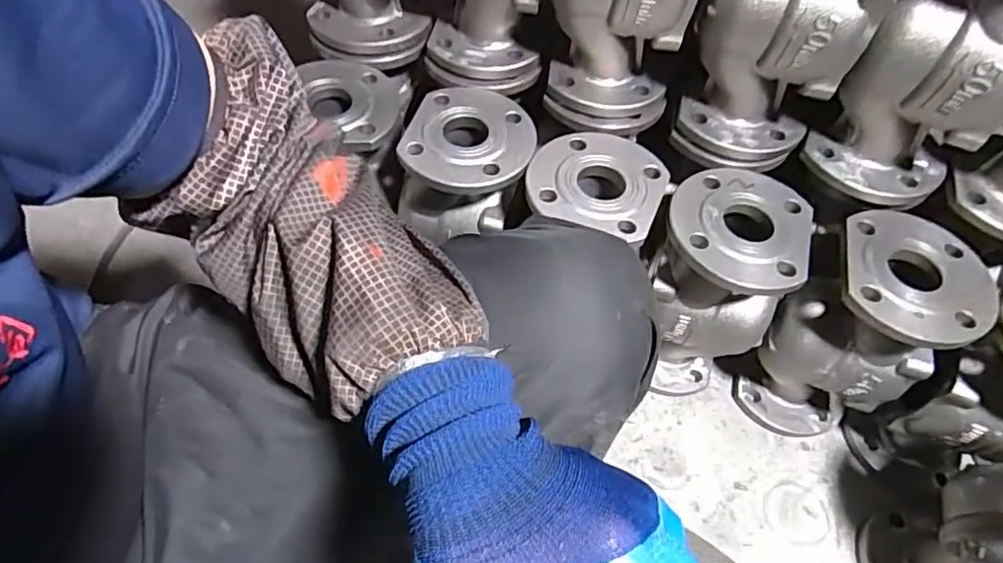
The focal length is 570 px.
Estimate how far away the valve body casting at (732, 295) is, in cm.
71.3
